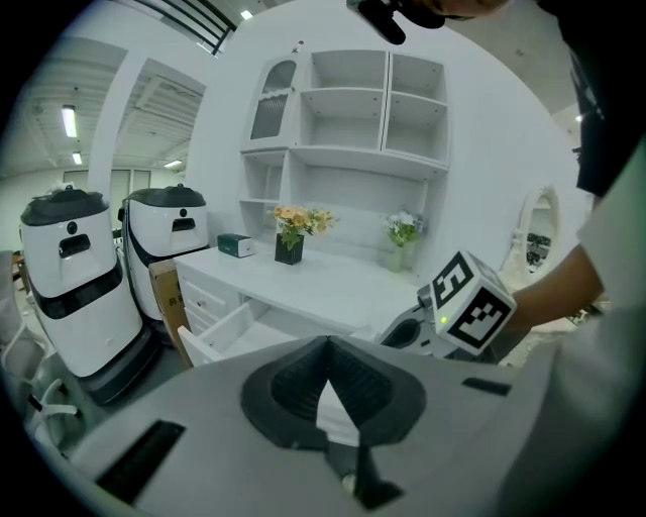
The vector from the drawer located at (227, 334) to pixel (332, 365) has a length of 0.369 m.
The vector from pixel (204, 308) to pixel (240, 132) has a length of 1.260 m.
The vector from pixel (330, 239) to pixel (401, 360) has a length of 0.876 m.
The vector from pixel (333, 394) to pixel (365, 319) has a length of 0.189 m.
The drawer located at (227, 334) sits 0.330 m from the camera.
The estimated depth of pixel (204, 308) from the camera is 0.487 m.
